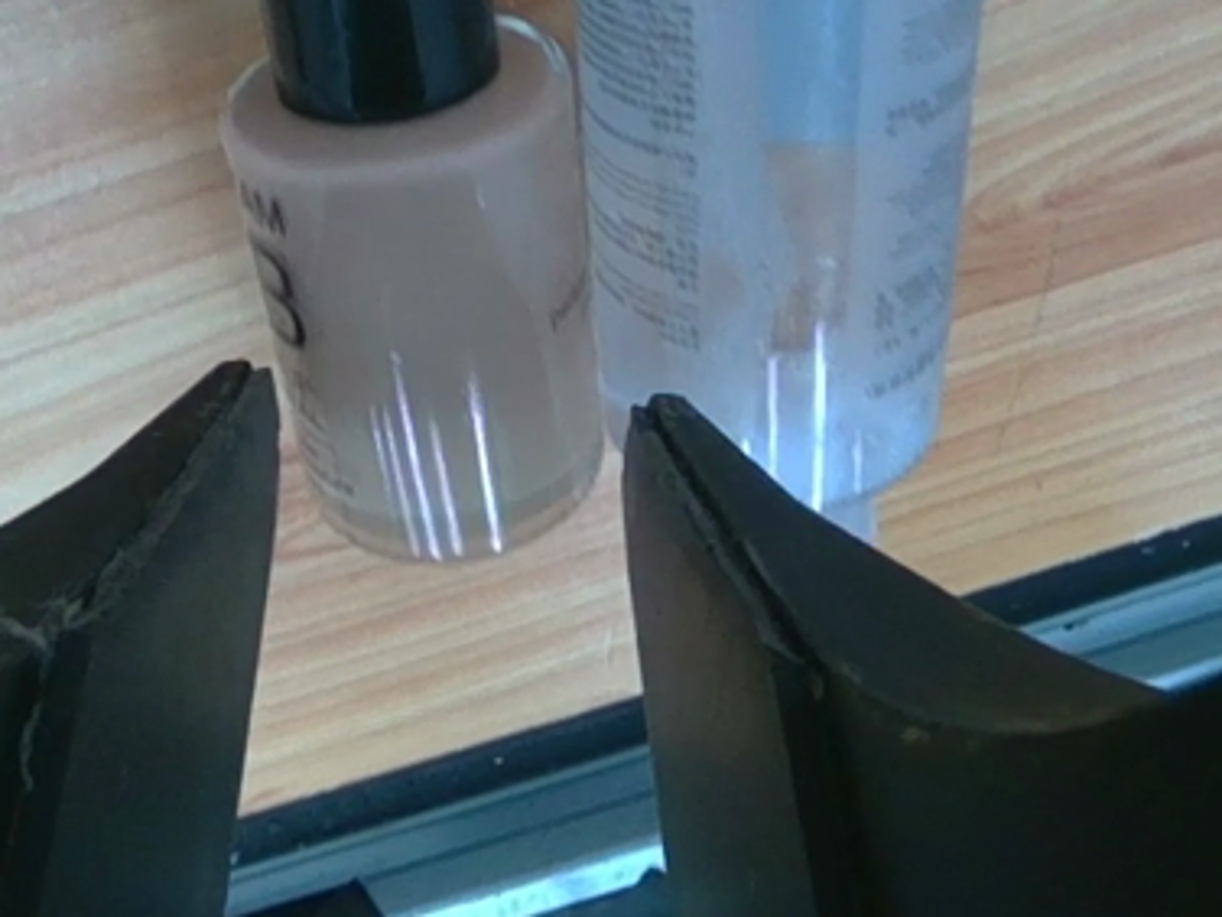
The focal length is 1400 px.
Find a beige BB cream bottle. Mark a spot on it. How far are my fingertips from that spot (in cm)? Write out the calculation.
Where the fingertips would meet: pixel (450, 427), depth ≈ 14.9 cm
Beige BB cream bottle: pixel (401, 121), depth ≈ 13.6 cm
Forward = object depth - fingertip depth = 13.6 - 14.9 = -1.3 cm
Right of the fingertips ≈ -0.5 cm
Down from the fingertips ≈ -3.1 cm
Distance = √(forward² + right² + down²) = √((-1.3)² + (-0.5)² + (-3.1)²) = 3.4 cm
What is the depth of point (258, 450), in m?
0.132
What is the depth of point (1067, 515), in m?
0.223
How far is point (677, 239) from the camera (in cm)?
14.2
